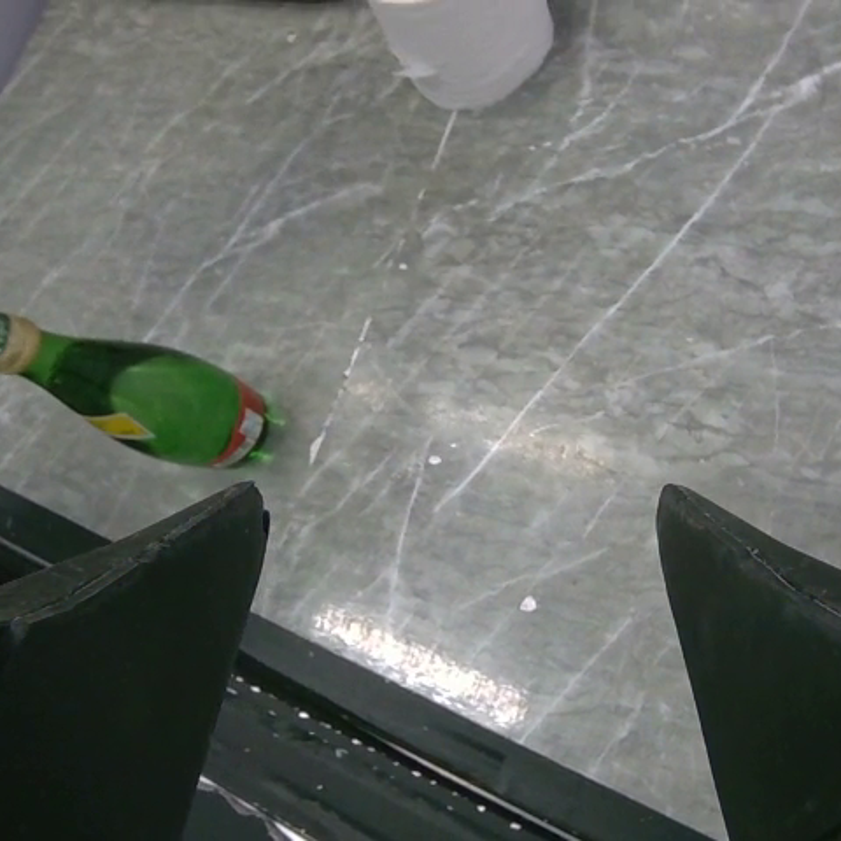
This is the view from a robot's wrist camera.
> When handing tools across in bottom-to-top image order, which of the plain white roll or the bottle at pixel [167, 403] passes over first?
The bottle
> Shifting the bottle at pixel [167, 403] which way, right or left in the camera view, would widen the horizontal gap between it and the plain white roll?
Left
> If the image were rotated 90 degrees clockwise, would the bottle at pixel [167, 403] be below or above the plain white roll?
Above
